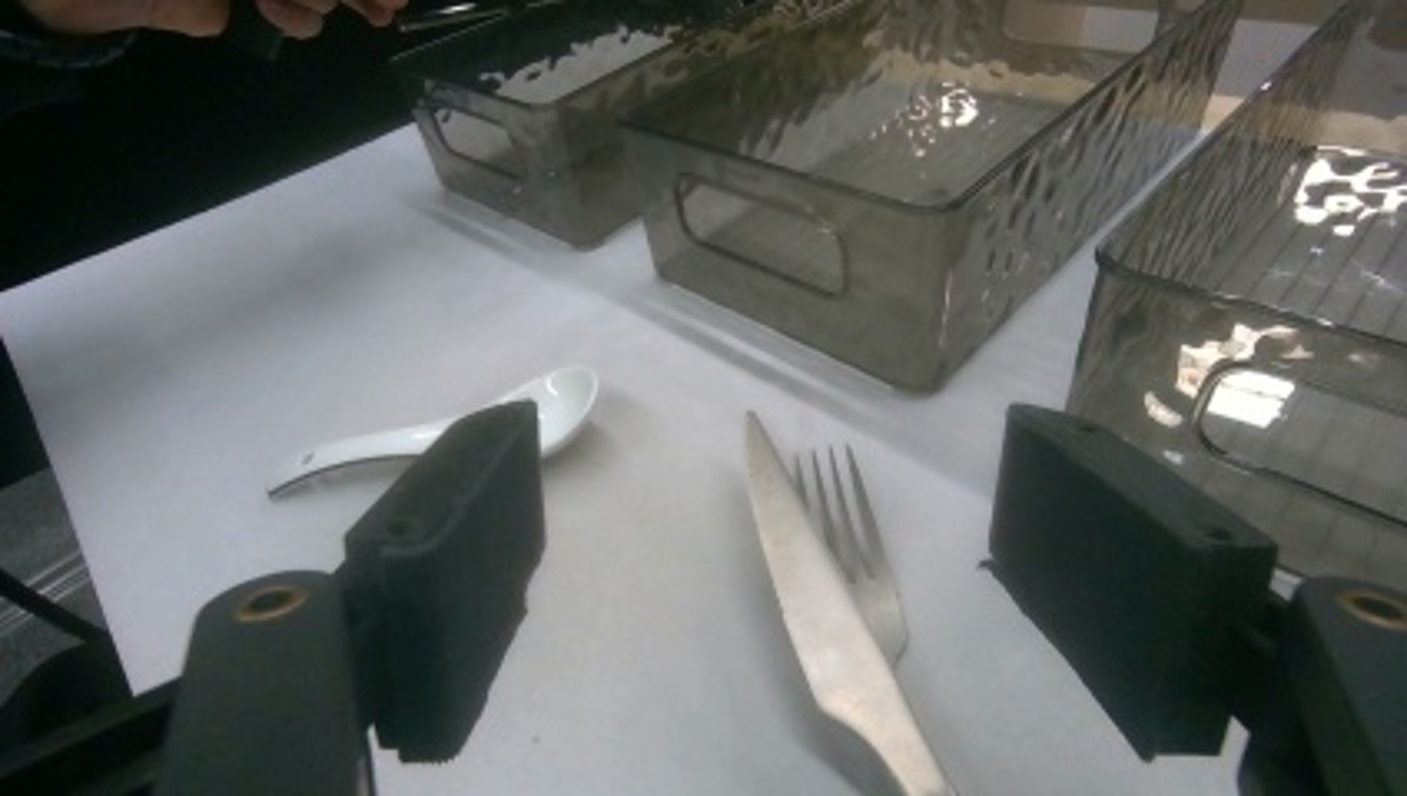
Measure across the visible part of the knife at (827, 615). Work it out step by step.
Actual size ≈ 1.8 cm
Edges: (792, 633), (851, 603)
Apparent size = √((851 - 792)² + (633 - 603)²) = 66 px
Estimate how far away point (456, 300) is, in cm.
35.6
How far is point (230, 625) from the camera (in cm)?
6.1
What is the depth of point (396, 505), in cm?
7.2
